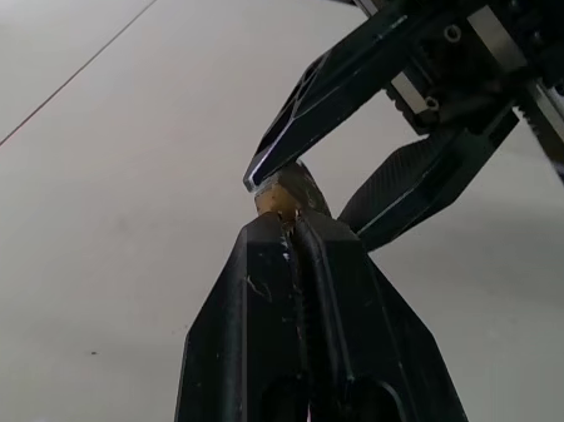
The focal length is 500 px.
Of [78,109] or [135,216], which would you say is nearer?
[135,216]

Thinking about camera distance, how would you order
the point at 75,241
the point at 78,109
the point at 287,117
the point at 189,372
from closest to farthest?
1. the point at 189,372
2. the point at 287,117
3. the point at 75,241
4. the point at 78,109

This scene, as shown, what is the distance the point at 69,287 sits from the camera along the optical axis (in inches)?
8.71

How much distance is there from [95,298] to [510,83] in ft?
0.60

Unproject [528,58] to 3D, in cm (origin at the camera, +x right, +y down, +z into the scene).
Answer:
(6.2, -3.9, 12.8)

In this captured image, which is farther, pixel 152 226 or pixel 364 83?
pixel 152 226

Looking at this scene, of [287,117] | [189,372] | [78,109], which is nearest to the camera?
[189,372]

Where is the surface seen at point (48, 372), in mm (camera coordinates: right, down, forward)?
(-92, 64, 189)

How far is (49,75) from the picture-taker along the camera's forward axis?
0.35 meters

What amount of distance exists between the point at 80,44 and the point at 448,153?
0.35 meters

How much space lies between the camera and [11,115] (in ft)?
0.99

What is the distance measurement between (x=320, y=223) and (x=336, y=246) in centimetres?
1.1

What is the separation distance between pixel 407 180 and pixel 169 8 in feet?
1.43

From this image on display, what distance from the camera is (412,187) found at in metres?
0.13

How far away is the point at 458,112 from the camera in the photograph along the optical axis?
0.15 meters

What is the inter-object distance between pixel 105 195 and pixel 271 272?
0.22m

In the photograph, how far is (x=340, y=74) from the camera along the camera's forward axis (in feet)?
0.40

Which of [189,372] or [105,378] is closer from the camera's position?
[189,372]

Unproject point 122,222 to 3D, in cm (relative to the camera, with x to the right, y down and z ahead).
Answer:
(-8.5, 0.6, 25.9)

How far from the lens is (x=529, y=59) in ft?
0.42

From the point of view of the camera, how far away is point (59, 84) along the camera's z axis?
34.1 cm

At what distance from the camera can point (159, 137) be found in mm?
323
